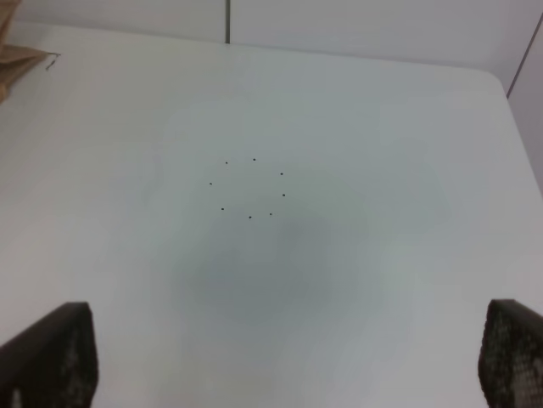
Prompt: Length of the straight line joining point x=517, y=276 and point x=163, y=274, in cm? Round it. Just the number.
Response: 32

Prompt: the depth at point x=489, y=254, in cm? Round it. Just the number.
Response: 49

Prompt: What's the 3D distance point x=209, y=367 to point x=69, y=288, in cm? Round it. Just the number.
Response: 14

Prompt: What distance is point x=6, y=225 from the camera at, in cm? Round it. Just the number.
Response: 48

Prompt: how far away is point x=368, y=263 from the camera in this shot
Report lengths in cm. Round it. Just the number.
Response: 47

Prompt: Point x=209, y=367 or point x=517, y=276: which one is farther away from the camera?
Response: point x=517, y=276

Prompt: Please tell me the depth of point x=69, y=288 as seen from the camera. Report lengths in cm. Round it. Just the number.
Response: 44

